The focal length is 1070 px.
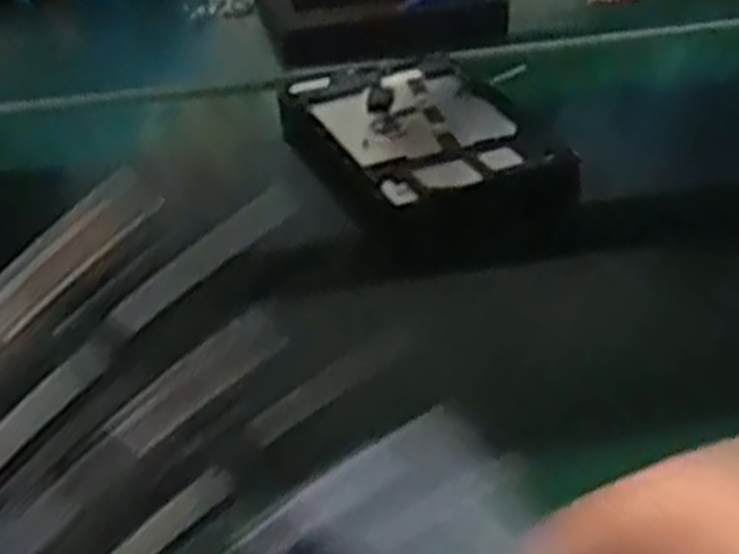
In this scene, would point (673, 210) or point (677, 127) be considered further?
point (677, 127)

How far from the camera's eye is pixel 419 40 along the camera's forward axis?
3.452 feet

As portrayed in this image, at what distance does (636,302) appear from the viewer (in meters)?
0.779

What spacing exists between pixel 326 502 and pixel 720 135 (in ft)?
4.538

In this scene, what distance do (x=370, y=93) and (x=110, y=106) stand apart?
26.0cm

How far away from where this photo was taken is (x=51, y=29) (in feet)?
4.013

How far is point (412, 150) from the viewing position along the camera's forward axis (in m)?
0.796

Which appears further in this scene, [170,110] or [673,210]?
[170,110]

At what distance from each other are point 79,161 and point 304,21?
24.7 cm

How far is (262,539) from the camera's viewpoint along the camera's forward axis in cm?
14.7

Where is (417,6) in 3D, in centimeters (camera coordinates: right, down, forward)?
(4.7, -26.7, 105.4)

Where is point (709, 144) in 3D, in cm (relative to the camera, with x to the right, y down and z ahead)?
(46.3, -18.2, 142.4)

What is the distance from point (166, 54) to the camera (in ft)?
4.256

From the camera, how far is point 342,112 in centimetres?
86.2

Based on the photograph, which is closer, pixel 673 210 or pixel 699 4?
pixel 673 210

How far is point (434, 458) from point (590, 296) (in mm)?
648

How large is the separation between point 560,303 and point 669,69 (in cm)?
68.2

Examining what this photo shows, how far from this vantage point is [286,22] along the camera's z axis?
40.05 inches

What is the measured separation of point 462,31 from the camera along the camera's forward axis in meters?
1.055

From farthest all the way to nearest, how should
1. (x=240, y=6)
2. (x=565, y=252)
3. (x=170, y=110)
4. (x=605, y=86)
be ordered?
1. (x=605, y=86)
2. (x=240, y=6)
3. (x=170, y=110)
4. (x=565, y=252)

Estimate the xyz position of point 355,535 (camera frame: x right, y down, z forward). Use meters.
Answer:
(-0.002, 0.035, 0.146)

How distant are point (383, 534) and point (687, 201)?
661 millimetres

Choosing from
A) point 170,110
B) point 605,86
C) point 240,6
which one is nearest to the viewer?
point 170,110
